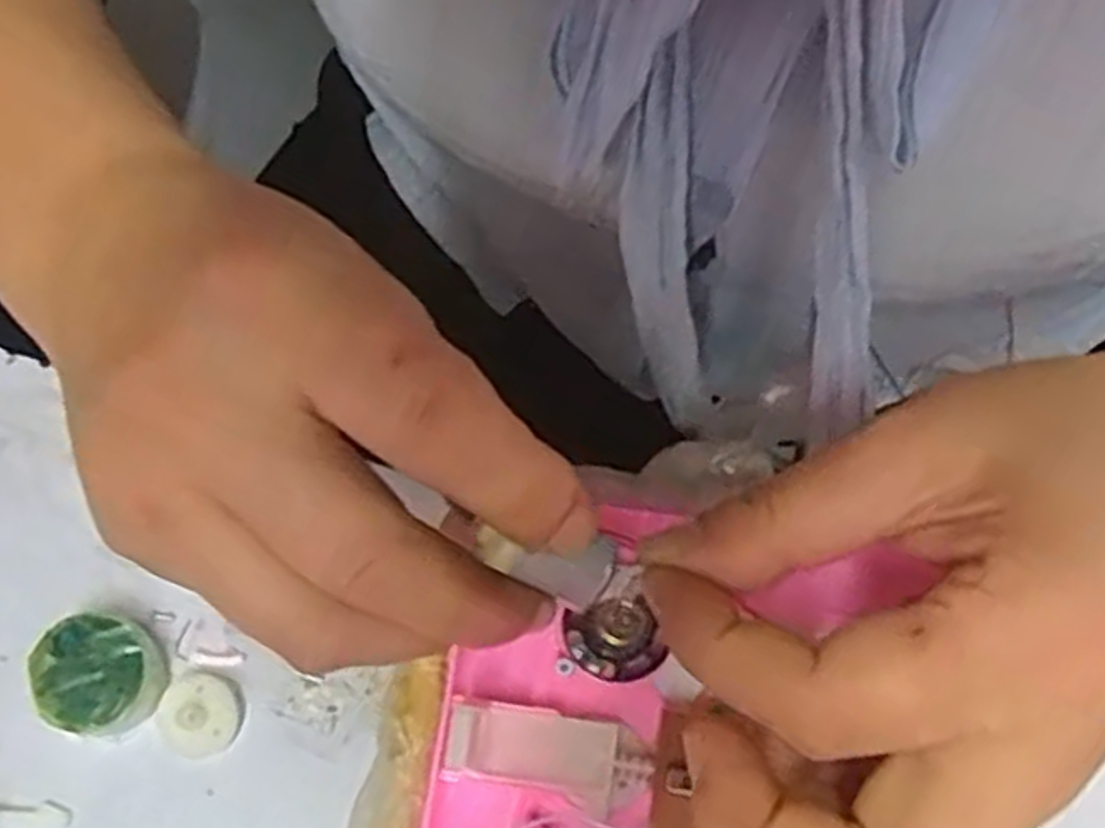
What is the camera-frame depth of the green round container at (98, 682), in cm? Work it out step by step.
Edges: (26, 674), (169, 674)
Actual size across the view ~ 4.0 cm
Size in the image = 169 - 26 = 143 px
Focal length ~ 1070 px
Depth = focal length * actual size / size in the image = 1070 * 4.0 / 143 = 29.9 cm
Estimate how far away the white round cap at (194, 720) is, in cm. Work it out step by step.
Edges: (154, 714), (244, 714)
Actual size across the view ~ 2.5 cm
Size in the image = 244 - 154 = 90 px
Depth = focal length * actual size / size in the image = 1070 * 2.5 / 90 = 29.7 cm
